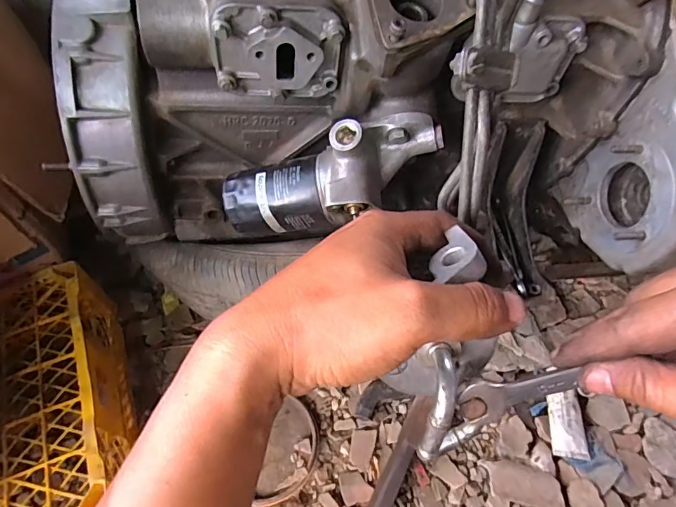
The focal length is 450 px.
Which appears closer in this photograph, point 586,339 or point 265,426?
point 265,426

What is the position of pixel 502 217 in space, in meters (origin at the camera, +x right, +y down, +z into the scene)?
(0.214, -0.047, 0.589)

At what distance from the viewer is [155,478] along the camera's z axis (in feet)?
0.513

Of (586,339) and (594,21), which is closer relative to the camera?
(586,339)

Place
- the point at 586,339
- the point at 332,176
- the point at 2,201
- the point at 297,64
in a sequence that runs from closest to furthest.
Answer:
the point at 586,339 < the point at 297,64 < the point at 332,176 < the point at 2,201

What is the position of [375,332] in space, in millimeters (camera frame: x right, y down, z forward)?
(14, 30, 170)

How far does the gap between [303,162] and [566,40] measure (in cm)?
27.2

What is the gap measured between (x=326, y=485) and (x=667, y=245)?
1.509 ft

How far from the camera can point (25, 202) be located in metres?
0.547

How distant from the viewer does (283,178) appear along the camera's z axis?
0.468 m

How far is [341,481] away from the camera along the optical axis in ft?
1.880

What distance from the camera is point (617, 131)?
471 mm

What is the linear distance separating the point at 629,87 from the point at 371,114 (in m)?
0.252

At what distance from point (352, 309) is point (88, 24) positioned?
0.435m

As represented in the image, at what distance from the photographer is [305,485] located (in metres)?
0.566

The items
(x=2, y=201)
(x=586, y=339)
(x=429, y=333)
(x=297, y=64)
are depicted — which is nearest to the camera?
(x=429, y=333)

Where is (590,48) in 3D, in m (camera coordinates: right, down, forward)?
(0.258, -0.210, 0.464)

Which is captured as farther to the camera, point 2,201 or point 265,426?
point 2,201

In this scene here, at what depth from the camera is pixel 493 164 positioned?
534 mm

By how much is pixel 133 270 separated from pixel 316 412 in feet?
1.295

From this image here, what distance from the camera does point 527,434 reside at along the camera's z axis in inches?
23.19

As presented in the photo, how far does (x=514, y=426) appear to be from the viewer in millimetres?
598

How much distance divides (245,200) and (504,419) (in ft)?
1.459
